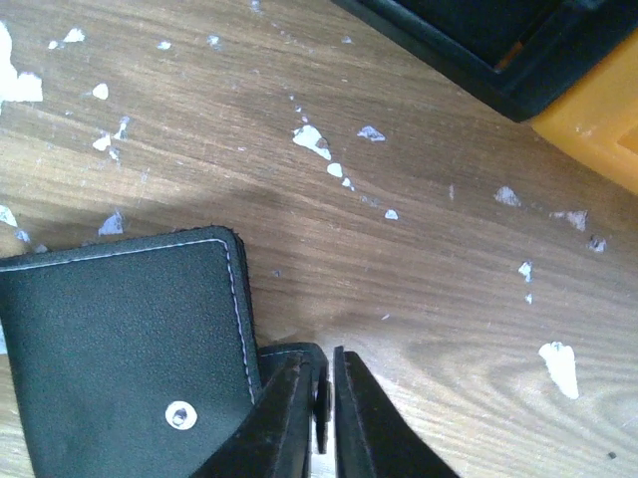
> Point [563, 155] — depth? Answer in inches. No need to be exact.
I'd estimate 5 inches.
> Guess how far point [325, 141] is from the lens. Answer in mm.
The depth is 124 millimeters.
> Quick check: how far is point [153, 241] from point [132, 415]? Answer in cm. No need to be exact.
Roughly 5 centimeters.
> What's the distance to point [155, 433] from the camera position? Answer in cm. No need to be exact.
11 centimeters.
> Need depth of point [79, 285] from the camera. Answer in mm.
Approximately 107 millimeters.
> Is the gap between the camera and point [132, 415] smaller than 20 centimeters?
yes
